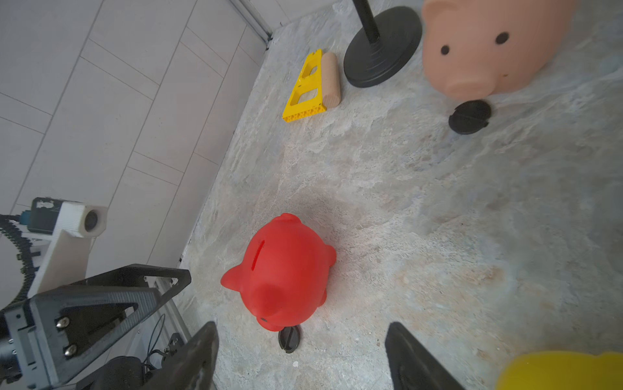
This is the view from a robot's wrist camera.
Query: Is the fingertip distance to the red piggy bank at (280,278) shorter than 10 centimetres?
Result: No
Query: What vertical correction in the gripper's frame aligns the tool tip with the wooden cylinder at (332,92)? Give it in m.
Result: Up 0.083 metres
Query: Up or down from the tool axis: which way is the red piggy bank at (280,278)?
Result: Down
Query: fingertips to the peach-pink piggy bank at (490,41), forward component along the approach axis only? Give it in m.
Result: Roughly 0.145 metres
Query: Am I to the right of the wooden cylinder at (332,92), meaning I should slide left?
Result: No
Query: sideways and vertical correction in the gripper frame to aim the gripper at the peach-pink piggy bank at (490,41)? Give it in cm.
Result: Right 14.5 centimetres / up 11.9 centimetres
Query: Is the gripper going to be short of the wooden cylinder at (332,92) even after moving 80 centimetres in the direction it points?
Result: No
